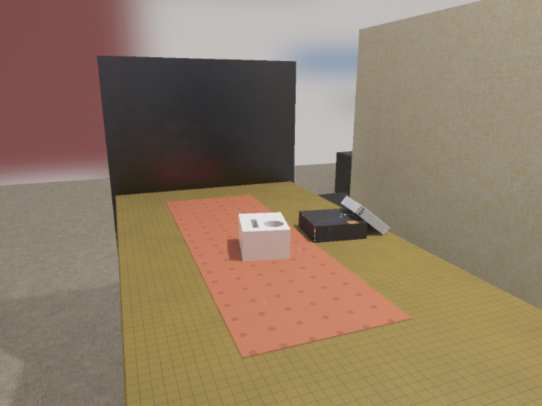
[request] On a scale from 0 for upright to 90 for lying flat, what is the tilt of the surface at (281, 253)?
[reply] 0°.
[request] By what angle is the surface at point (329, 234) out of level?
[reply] 90°.
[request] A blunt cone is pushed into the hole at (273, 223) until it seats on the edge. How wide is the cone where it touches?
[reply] 3.7 cm.
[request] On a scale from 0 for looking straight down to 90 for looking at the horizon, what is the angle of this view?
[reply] 74°.
